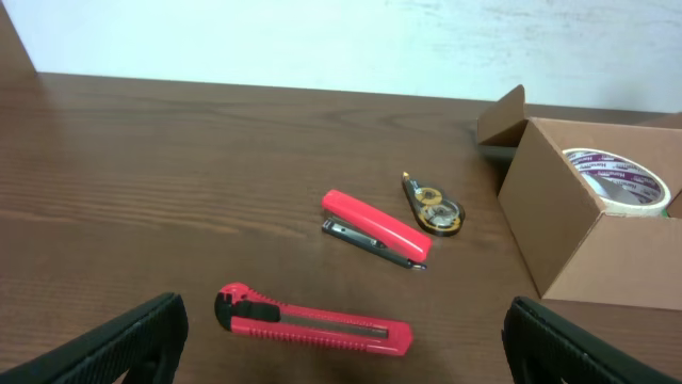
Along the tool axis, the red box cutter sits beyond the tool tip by 11.2 cm.
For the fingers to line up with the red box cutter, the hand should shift 2.0 cm to the left.
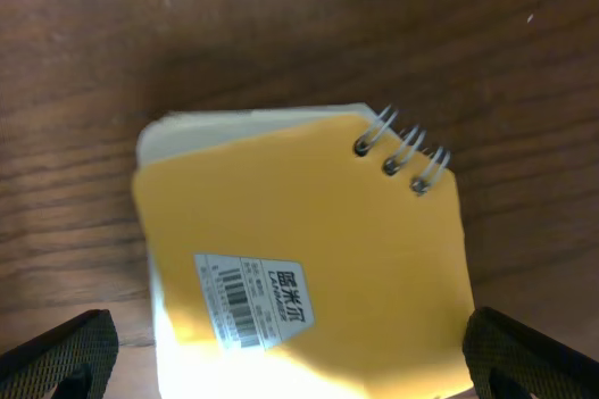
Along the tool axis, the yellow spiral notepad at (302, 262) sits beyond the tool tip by 0.6 cm.
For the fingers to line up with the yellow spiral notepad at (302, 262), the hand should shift 0.4 cm to the right.
